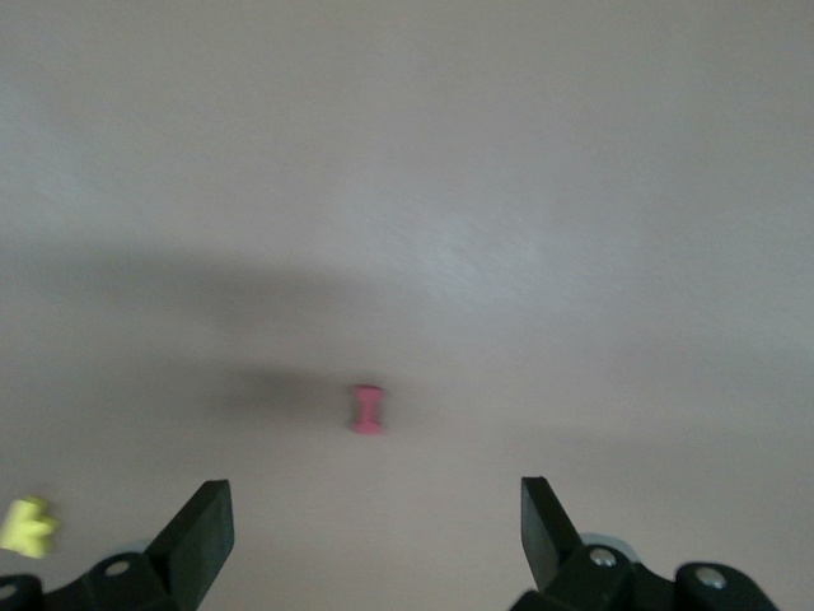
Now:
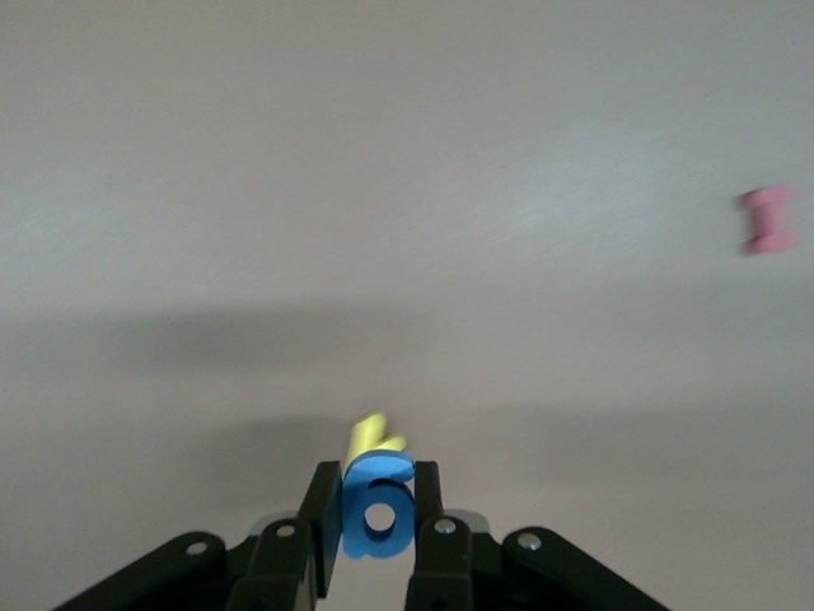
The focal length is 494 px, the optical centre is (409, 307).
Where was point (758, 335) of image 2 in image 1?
[383, 490]
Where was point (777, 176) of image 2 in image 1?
[414, 380]
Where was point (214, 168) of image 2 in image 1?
out of view
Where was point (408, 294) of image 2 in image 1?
[119, 414]
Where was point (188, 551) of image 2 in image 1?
on the gripper
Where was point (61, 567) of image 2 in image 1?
out of view
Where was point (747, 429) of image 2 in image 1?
[364, 556]
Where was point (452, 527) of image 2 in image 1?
on the gripper
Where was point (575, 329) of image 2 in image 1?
[244, 462]
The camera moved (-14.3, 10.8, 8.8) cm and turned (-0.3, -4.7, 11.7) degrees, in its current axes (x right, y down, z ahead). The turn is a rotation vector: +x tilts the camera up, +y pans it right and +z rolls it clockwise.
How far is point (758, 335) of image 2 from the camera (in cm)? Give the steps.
In image 1: (383, 490)
Lens distortion: small
With the camera's turn undone = (383, 490) rotated by (0.3, 4.7, -11.7) degrees = (461, 485)
Shift in x = 461 - 758 = -297 px
Pixels from centre = 461 - 409 = 52 px
Depth = (focal length * move right - pixels from centre * move ahead) / shift = (494 * (-14.3) - 52 * 8.8) / (-297) = (-7064.2 - 457.6) / (-297) = -7521.8 / (-297) = 25.3 cm
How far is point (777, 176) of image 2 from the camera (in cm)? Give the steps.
In image 1: (414, 380)
Lens distortion: small
With the camera's turn undone = (414, 380) rotated by (0.3, 4.7, -11.7) degrees = (469, 371)
Shift in x = 469 - 777 = -308 px
Pixels from centre = 469 - 409 = 60 px
Depth = (focal length * move right - pixels from centre * move ahead) / shift = (494 * (-14.3) - 60 * 8.8) / (-308) = (-7064.2 - 528) / (-308) = -7592.2 / (-308) = 24.6 cm
